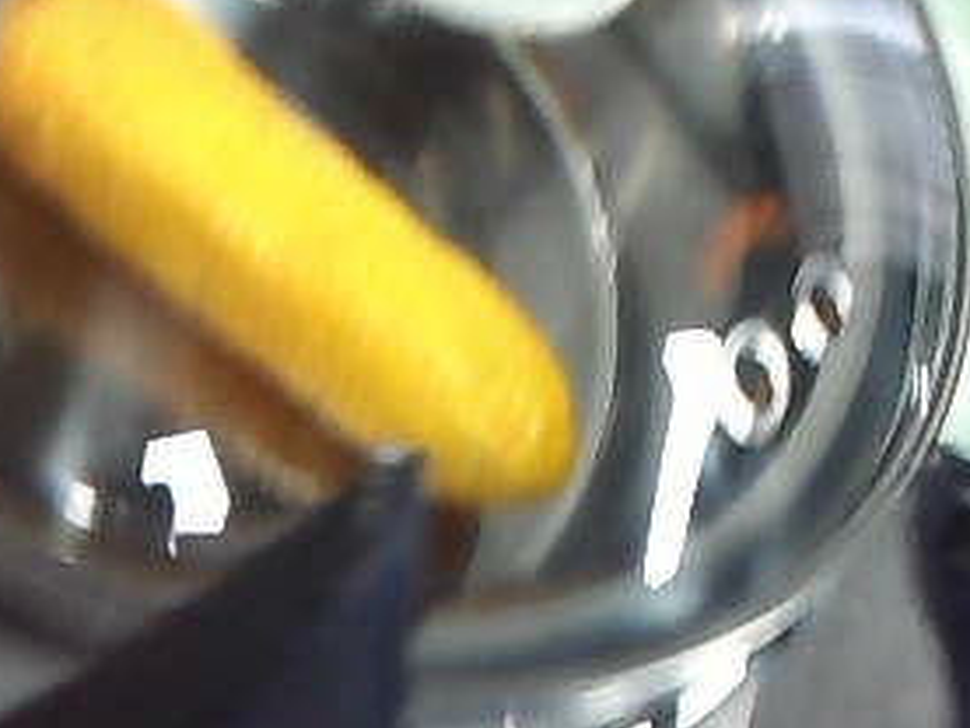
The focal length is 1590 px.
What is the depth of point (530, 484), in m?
0.294
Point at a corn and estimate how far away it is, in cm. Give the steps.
Location: (124, 106)
Edges: (3, 5), (556, 484)
Apparent size = sqrt((556 - 3)**2 + (484 - 5)**2) = 732 px
Physical size ~ 13.5 cm
Depth = focal length * physical size / apparent size = 1590 * 13.5 / 732 = 29.3 cm
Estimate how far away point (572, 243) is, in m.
0.357
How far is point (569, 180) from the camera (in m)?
0.362
